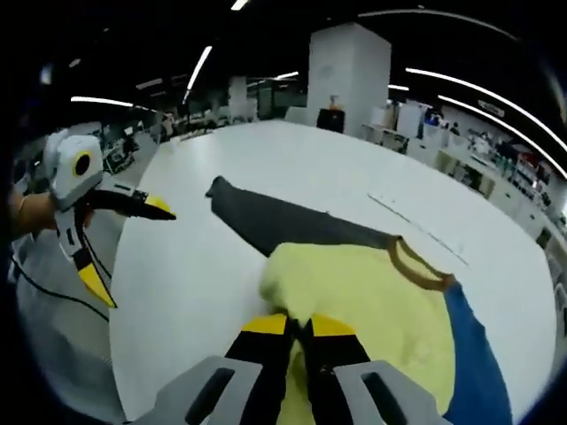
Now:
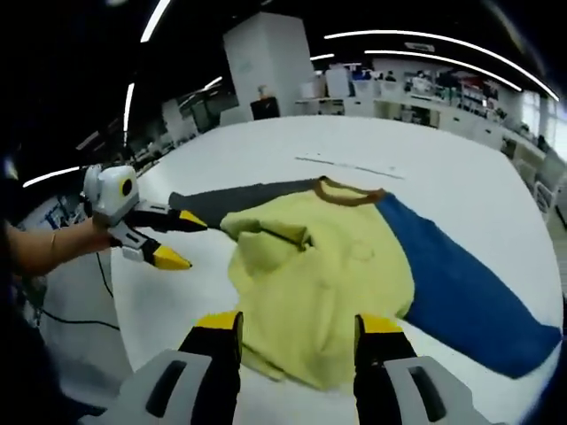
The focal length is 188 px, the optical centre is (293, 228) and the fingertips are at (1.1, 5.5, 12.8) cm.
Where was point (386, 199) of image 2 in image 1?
[454, 291]
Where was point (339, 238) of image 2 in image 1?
[405, 328]
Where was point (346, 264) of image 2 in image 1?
[407, 360]
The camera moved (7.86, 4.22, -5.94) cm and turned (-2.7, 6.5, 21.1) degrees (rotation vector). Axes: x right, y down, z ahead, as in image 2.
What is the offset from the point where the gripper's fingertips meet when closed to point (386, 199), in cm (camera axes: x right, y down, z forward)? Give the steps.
Match in image 1: (454, 291)
Lens distortion: too large to triangulate
Depth by eye ≈ 27.8 cm
Right of the camera ≈ 15.2 cm
Down from the camera ≈ -4.7 cm
From the fingertips = (right, down, depth) - fingertips = (15.2, -4.7, 27.8) - (1.1, 5.5, 12.8) = (14.1, -10.2, 15.0) cm
Between the fingers? no
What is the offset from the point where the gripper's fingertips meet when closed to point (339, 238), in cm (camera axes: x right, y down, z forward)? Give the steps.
Match in image 1: (405, 328)
Lens distortion: too large to triangulate
Depth by eye ≈ 23.9 cm
Right of the camera ≈ 6.0 cm
Down from the camera ≈ 1.4 cm
From the fingertips = (right, down, depth) - fingertips = (6.0, 1.4, 23.9) - (1.1, 5.5, 12.8) = (4.9, -4.1, 11.1) cm
Between the fingers? no
